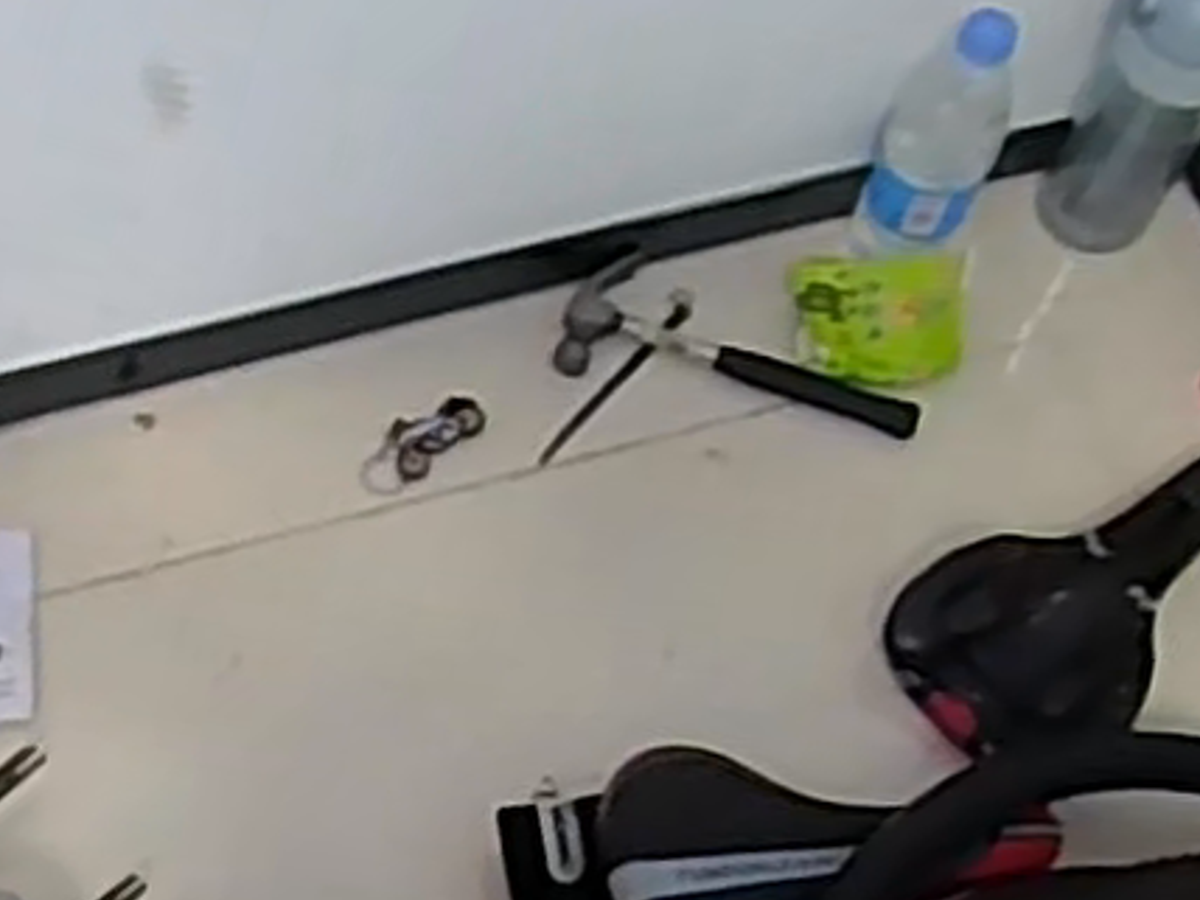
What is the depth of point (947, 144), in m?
1.125
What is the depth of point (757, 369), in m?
1.209
